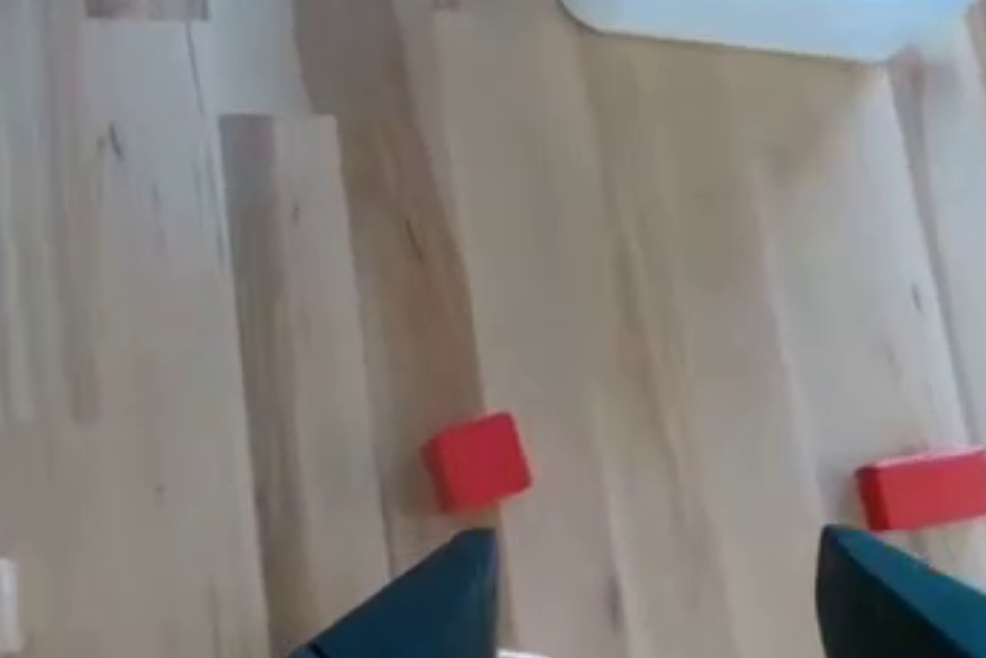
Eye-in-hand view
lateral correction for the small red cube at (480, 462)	0.05 metres left
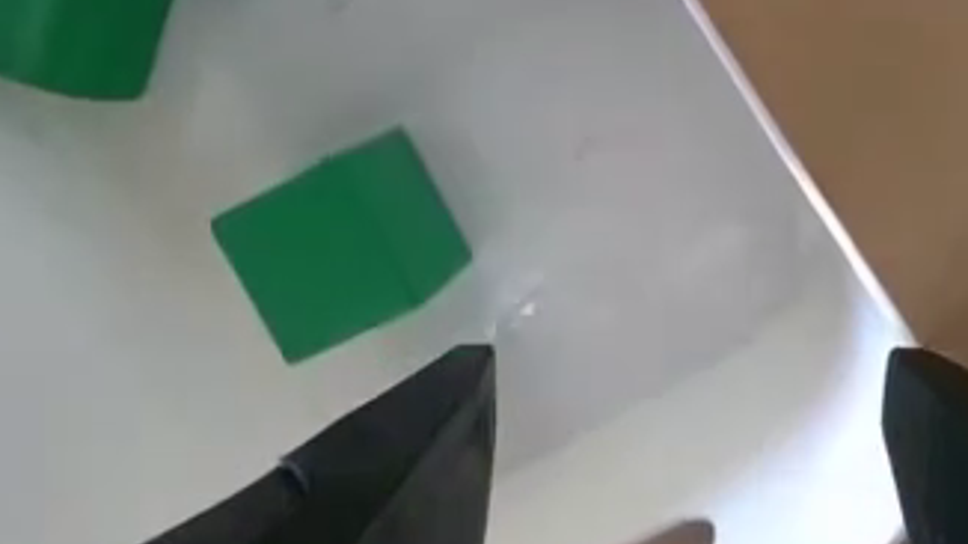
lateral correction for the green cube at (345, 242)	0.06 metres left
